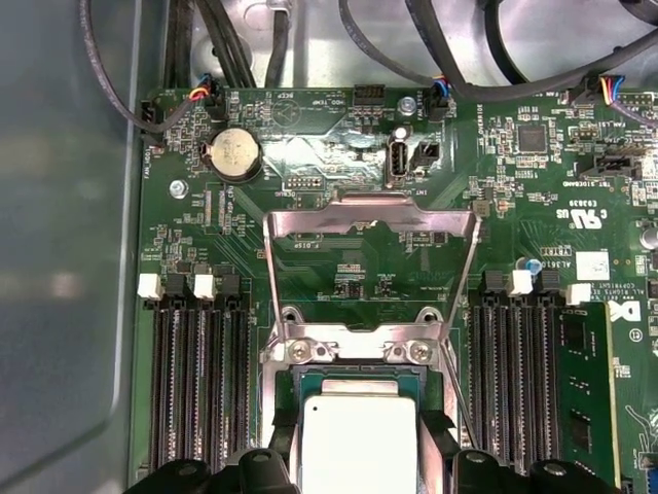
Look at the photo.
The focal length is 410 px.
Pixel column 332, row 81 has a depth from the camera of 19 centimeters.
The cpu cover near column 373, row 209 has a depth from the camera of 16 centimeters.
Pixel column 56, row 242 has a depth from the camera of 12 centimeters.
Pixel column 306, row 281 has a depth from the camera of 16 centimeters.
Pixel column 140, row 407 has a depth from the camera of 16 centimeters.
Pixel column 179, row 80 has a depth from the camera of 19 centimeters.
